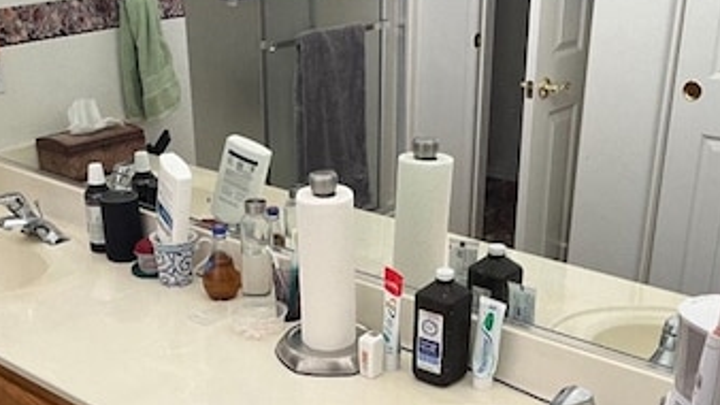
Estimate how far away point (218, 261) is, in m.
1.90
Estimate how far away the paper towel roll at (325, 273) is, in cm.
159.8
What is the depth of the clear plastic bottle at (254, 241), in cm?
190.0
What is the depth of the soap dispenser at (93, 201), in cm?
216.4
